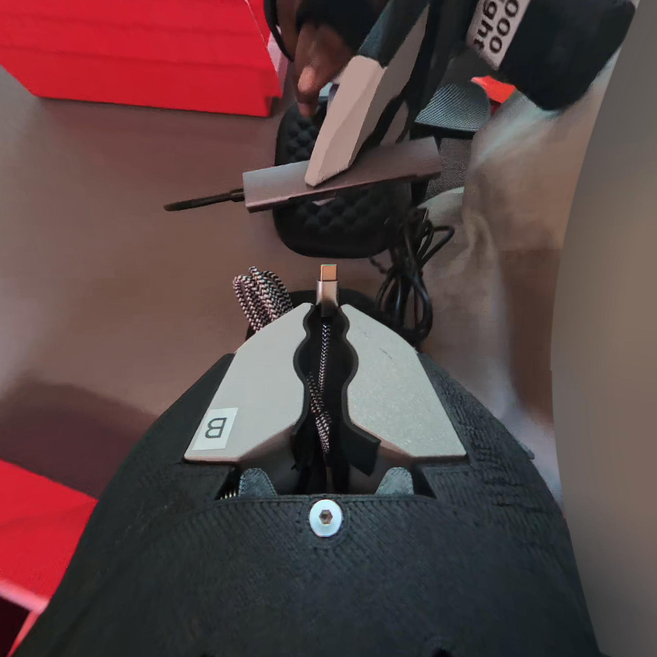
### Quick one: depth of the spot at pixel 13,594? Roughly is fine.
Close to 5 in.

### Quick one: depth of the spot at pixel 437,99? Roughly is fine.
Close to 15 in.

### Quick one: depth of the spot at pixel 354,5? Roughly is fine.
Close to 5 in.

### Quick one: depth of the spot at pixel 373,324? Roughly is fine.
Close to 4 in.

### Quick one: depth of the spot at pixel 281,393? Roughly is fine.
Close to 3 in.

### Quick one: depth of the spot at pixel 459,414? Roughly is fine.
Close to 3 in.

